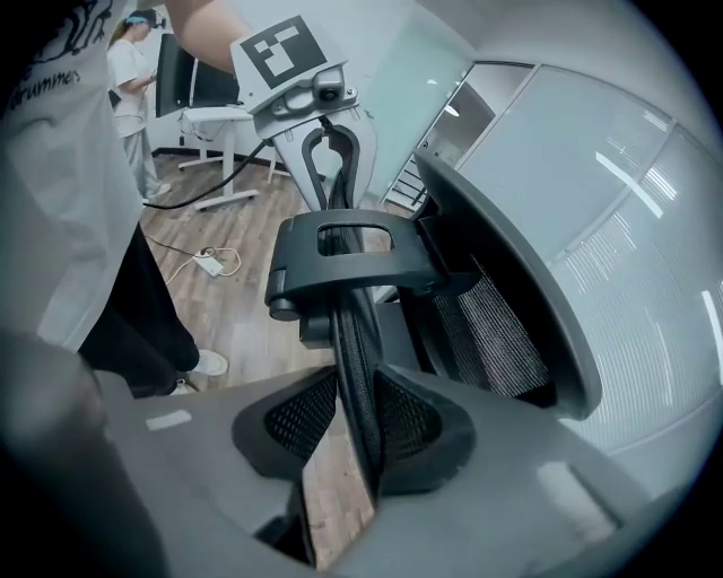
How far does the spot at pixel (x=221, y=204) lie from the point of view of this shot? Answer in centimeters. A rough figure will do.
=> 128
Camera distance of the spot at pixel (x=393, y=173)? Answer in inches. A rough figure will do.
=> 89
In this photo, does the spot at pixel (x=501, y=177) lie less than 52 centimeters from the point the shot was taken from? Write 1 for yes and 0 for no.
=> 0
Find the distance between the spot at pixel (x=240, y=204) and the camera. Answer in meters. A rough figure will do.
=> 1.38
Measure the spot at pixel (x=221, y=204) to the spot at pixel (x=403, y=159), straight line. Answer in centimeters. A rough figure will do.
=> 234
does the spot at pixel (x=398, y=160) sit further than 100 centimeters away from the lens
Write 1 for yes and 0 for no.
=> 1
